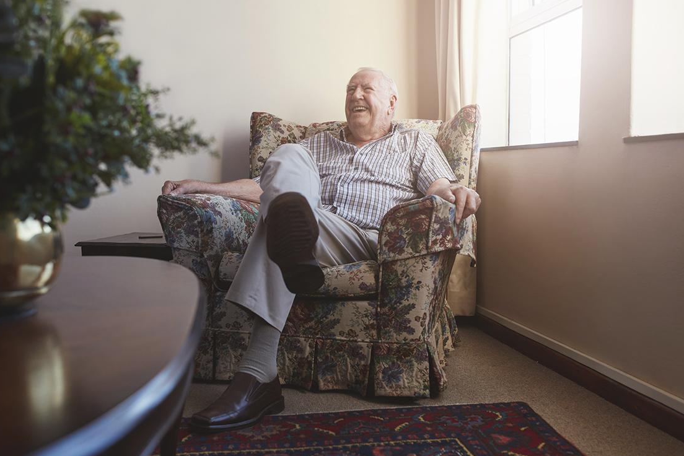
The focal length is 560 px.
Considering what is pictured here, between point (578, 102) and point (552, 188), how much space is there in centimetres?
36

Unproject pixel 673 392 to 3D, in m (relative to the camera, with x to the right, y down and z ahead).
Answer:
(0.92, 0.46, 1.56)

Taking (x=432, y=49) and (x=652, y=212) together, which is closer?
(x=652, y=212)

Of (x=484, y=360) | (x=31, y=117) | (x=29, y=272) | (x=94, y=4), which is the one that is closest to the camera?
(x=31, y=117)

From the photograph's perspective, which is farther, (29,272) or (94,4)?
(94,4)

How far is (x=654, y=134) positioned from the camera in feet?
5.61

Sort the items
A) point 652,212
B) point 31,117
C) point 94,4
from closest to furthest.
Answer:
point 31,117, point 652,212, point 94,4

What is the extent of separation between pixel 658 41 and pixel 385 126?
1.10 m

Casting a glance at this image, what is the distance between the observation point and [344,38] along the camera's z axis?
9.83 feet

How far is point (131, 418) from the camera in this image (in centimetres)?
43

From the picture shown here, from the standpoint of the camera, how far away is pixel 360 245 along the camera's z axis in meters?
1.93

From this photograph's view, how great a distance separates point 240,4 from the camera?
2869 mm

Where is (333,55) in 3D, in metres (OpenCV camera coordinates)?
(-0.05, -0.92, 2.99)

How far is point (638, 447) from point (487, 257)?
1264 millimetres

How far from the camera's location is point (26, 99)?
56 cm

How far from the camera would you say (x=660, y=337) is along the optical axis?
1.61 m

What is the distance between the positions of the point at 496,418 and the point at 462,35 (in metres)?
1.84

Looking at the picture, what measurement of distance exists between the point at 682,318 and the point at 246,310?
1224mm

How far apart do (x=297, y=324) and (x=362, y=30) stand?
1.82m

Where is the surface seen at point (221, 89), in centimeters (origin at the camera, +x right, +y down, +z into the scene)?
(-63, -72, 289)

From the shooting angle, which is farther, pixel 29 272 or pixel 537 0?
pixel 537 0

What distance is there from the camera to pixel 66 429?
40cm

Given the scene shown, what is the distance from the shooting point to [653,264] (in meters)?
1.64
